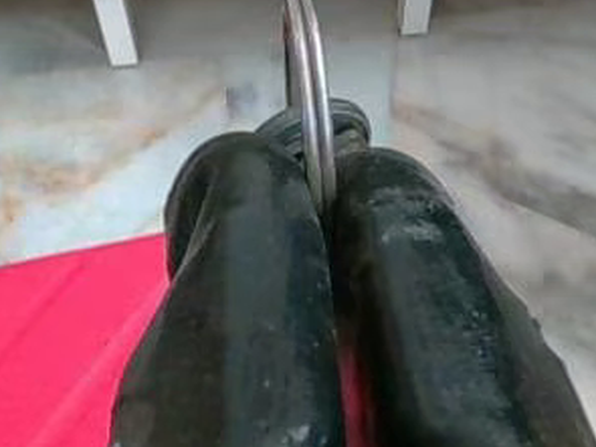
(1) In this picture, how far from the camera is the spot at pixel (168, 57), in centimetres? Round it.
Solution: 110 centimetres.
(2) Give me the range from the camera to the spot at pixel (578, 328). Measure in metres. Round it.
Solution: 0.85 metres.
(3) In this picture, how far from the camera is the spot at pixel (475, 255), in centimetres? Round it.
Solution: 7 centimetres.
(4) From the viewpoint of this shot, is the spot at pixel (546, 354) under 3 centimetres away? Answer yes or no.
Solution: No.
